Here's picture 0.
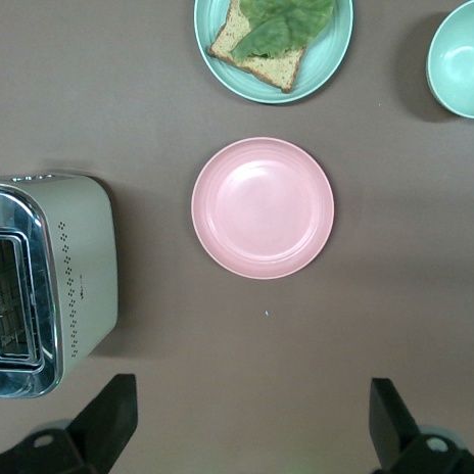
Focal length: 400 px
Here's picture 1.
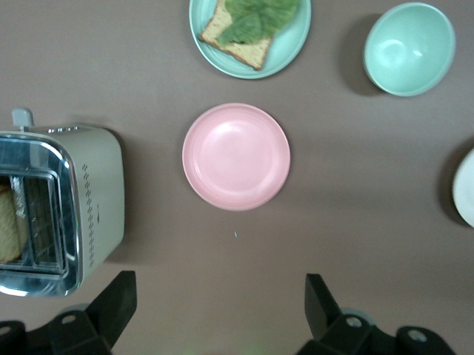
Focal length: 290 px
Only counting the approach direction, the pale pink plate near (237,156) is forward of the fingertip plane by thirty-nine centimetres.
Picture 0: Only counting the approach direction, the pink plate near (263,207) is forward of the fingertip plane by forty-one centimetres.
